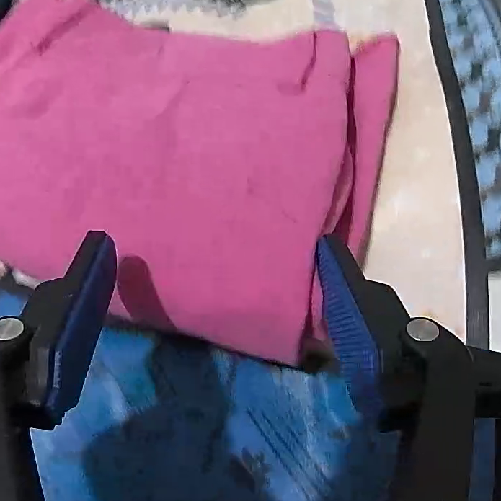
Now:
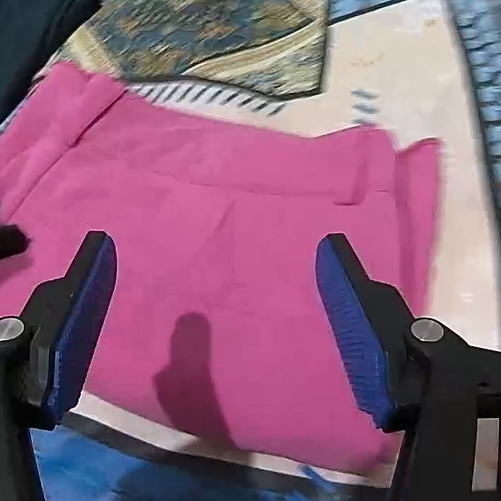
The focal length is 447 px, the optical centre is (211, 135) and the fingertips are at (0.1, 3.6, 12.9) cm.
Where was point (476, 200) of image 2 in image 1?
[428, 69]
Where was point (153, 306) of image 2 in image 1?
[113, 199]
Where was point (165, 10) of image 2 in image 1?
out of view
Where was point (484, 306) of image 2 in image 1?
[440, 165]
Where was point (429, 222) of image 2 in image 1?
[381, 95]
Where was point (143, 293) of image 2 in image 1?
[103, 188]
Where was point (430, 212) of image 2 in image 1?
[383, 86]
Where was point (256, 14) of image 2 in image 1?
out of view
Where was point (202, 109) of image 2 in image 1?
[166, 18]
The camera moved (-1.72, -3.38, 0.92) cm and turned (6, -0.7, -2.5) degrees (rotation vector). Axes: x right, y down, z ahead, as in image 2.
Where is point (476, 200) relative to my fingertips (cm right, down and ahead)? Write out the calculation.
Same point in image 1: (428, 69)
Lens distortion: too large to triangulate
Depth: about 16.3 cm
Right of the camera: about 11.2 cm
Down from the camera: about 2.7 cm
From the fingertips = (right, down, depth) - fingertips = (11.2, 2.7, 16.3) - (0.1, 3.6, 12.9) = (11.1, -0.9, 3.4) cm
If I closed now, would that point be between the fingertips? no
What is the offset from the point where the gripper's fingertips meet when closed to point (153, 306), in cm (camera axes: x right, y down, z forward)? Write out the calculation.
Same point in image 1: (113, 199)
Lens distortion: too large to triangulate
Depth: about 16.6 cm
Right of the camera: about -2.3 cm
Down from the camera: about 6.7 cm
From the fingertips = (right, down, depth) - fingertips = (-2.3, 6.7, 16.6) - (0.1, 3.6, 12.9) = (-2.4, 3.1, 3.7) cm
If I closed now, would that point be between the fingertips? no
